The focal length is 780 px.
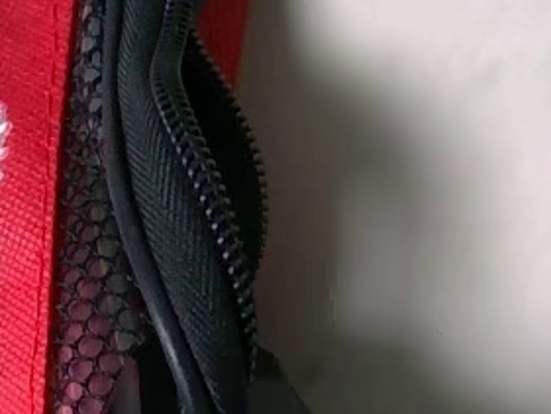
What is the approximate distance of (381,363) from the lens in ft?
0.479

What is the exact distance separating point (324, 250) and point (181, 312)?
55 mm

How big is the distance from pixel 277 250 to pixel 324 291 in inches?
0.53

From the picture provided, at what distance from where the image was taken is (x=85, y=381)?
0.121 m

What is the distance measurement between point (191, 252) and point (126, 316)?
0.019m

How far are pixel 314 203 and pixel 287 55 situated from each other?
0.103 ft

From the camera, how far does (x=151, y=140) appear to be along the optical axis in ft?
0.374

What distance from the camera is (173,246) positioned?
10.8cm

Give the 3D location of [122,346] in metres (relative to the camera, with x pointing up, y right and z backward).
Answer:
(-0.022, -0.024, -0.118)

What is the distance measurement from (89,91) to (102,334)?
4.1cm

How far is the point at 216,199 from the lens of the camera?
0.112 metres

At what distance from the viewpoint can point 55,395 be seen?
0.123 m

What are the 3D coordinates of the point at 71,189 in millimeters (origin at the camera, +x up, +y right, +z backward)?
(3, -34, -128)

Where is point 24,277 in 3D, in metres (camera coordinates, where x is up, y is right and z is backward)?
(-0.012, -0.044, -0.130)

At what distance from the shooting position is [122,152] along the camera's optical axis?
0.380 feet

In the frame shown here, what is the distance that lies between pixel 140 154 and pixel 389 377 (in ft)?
0.213

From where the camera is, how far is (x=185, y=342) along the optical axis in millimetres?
104

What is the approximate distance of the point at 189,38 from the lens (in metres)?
0.126
